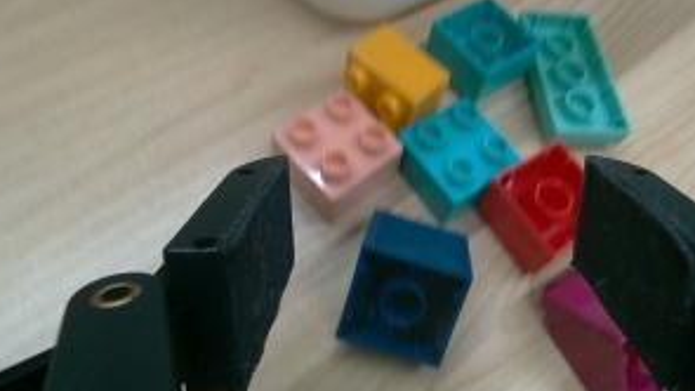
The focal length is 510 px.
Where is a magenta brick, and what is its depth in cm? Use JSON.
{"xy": [606, 363], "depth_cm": 14.5}
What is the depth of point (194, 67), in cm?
19.8
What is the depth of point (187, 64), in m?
0.198
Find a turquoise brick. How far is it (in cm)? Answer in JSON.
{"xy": [458, 151], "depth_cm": 17.4}
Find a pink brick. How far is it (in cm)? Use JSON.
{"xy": [342, 149], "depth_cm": 16.6}
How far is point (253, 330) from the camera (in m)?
0.078
